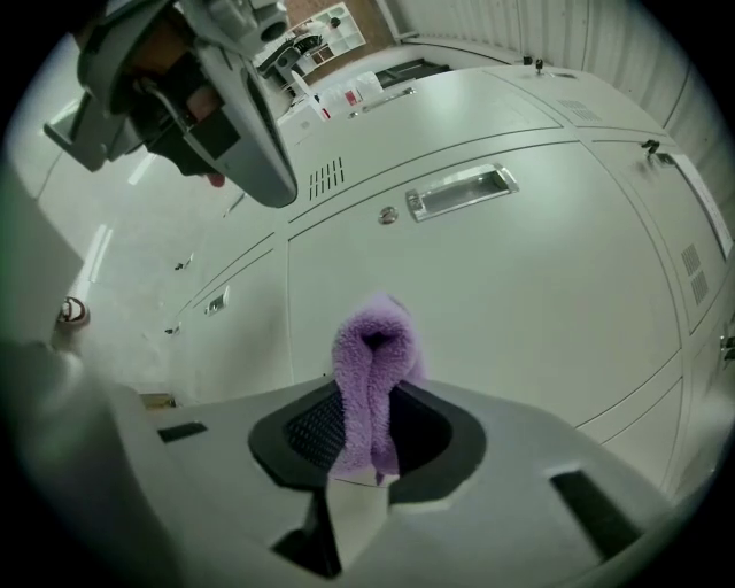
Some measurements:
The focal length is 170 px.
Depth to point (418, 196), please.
159 mm
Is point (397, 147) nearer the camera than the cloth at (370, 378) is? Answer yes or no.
No
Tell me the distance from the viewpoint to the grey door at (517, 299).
106 mm
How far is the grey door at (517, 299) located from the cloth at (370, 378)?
119 mm
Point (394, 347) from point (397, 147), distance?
239 mm
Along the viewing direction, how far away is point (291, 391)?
73 mm
